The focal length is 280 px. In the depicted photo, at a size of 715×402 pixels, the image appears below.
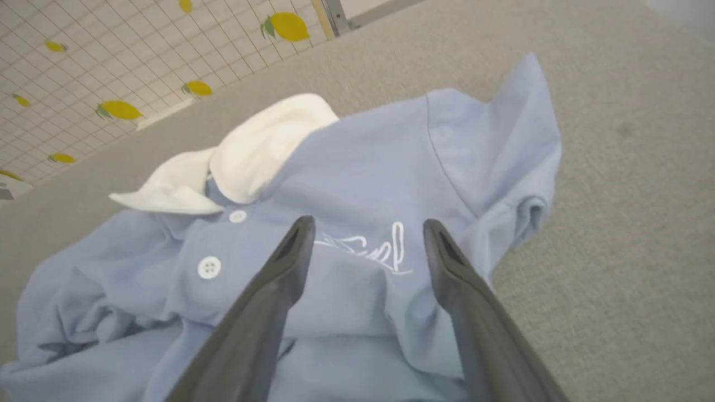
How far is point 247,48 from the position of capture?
30.46 inches

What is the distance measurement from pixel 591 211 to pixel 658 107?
104mm

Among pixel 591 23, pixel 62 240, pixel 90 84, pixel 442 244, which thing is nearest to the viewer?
pixel 442 244

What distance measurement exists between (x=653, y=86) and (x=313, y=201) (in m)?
0.260

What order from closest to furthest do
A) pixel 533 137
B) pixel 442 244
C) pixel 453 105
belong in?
pixel 442 244 < pixel 533 137 < pixel 453 105

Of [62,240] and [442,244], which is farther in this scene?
[62,240]

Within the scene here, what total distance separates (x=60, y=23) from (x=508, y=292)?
1.059m

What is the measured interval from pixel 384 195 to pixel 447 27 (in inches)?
8.59

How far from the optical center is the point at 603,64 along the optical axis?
0.211 metres

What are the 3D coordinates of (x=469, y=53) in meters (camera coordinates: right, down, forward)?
(0.103, -0.135, 0.252)

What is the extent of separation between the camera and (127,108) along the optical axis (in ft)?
2.756

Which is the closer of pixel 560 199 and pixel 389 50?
pixel 560 199

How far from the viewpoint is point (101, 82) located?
76.0 cm

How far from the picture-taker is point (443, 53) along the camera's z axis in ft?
0.850

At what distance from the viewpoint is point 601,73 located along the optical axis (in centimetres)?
20.7

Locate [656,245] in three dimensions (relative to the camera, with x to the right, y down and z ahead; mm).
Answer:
(159, 25, 140)

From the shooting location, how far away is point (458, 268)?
0.083 metres

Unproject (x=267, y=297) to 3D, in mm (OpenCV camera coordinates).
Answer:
(-24, 26, 73)

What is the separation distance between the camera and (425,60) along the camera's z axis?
260 mm

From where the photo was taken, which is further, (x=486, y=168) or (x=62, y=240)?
(x=62, y=240)

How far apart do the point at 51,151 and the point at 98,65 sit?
1.454 ft

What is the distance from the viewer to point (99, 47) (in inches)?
27.10

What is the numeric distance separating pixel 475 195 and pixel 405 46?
0.198 m
